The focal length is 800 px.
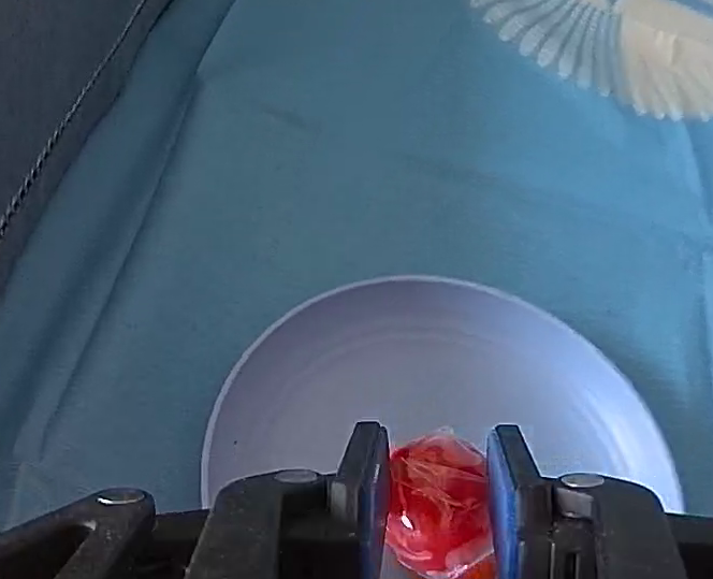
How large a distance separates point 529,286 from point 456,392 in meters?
0.086

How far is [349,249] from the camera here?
38.4 cm

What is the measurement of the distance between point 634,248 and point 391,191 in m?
0.142

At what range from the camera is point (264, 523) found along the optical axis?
0.093m

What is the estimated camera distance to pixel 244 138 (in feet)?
1.327

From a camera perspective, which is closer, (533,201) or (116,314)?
(116,314)

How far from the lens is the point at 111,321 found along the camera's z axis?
0.323 m

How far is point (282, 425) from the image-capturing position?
312mm

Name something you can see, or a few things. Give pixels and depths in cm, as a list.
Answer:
- white plate (423, 349): 34.9 cm
- wrapped red fruit (439, 505): 28.2 cm

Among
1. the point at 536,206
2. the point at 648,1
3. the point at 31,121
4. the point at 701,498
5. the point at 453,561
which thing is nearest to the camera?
the point at 453,561

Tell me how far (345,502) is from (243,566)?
0.098ft

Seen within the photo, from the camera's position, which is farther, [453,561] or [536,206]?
[536,206]

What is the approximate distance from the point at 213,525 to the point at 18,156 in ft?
0.852

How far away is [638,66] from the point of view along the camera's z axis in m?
0.533

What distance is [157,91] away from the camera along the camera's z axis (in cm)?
41.7

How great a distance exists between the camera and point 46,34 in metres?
0.307

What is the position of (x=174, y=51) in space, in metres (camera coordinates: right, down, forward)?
(-0.107, -0.136, 0.441)

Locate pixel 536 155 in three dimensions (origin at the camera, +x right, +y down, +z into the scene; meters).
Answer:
(0.105, -0.079, 0.457)
